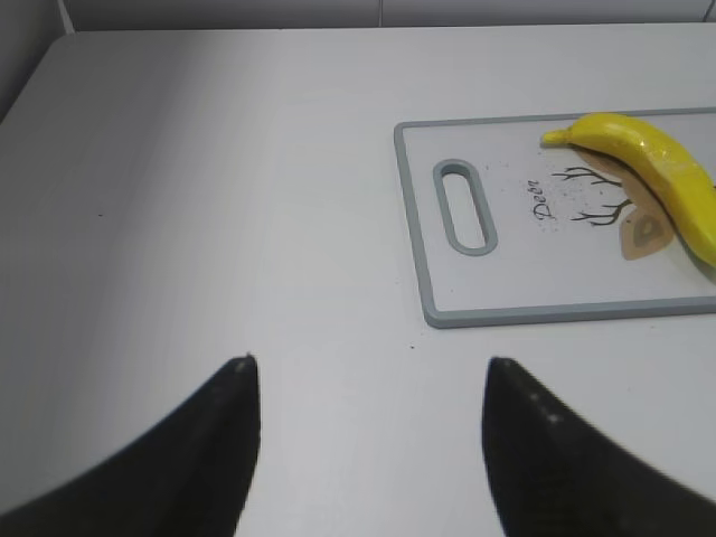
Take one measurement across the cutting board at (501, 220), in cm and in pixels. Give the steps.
True size ~ 20.9 cm
Opposite edges: (409, 226), (663, 212)
Size in the image = sqrt((663 - 409)**2 + (226 - 212)**2) = 254 px
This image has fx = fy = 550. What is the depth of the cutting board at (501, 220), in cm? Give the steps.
Distance = focal length * true size / size in the image = 550 * 20.9 / 254 = 45.3 cm
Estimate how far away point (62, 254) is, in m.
0.435
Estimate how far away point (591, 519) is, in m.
0.084
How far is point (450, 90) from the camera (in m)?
0.572
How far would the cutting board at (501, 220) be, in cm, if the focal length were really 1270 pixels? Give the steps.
Distance = focal length * true size / size in the image = 1270 * 20.9 / 254 = 104.5 cm
